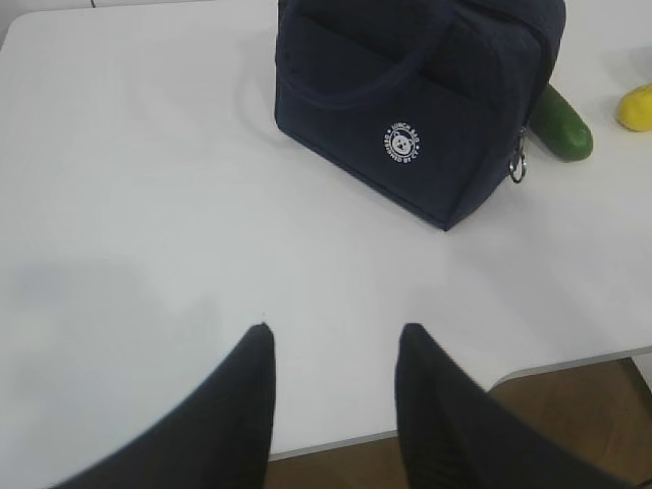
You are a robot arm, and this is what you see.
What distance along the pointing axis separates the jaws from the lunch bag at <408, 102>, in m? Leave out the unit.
0.29

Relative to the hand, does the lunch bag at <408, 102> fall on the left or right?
right

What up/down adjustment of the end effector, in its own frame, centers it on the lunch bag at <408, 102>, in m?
up by 0.03

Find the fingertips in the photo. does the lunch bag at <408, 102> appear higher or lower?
higher

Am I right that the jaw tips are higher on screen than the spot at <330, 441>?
yes

